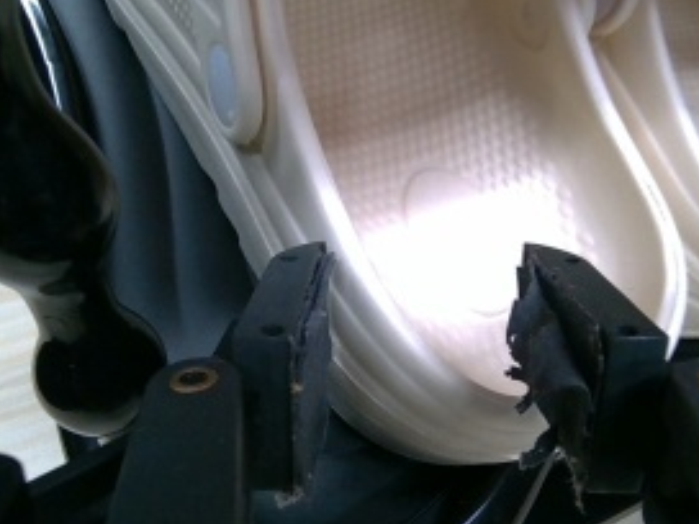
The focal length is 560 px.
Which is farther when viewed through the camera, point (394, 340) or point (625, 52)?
point (625, 52)

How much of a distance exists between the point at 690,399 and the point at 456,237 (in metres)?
0.089

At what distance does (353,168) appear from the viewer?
0.151 m

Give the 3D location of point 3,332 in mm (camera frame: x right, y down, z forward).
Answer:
(-185, 38, 307)

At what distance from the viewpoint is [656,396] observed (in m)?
0.070

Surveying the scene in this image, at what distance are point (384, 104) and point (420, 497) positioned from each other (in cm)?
10.3

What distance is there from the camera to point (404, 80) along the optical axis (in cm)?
15.5

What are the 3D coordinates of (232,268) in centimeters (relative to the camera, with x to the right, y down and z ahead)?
(-3.4, 0.2, 16.3)

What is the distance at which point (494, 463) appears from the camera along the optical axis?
13.5cm

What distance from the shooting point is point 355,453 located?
0.141m

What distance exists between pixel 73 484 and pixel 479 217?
0.378ft

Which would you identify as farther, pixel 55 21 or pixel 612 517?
pixel 612 517

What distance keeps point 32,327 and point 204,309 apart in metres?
0.205

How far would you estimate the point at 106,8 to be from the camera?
184mm

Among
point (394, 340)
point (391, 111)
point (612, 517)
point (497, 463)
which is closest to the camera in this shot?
point (394, 340)

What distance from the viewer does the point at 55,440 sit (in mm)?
261

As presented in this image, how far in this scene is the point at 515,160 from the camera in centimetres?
15.3

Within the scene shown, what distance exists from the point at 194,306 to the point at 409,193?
0.219 ft

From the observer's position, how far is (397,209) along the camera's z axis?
150mm

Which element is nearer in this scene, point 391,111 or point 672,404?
point 672,404

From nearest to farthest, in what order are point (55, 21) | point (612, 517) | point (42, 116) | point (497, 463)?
1. point (42, 116)
2. point (497, 463)
3. point (55, 21)
4. point (612, 517)

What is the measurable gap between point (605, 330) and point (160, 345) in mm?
56

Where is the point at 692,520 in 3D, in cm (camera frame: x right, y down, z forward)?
(3.9, 2.9, 6.1)
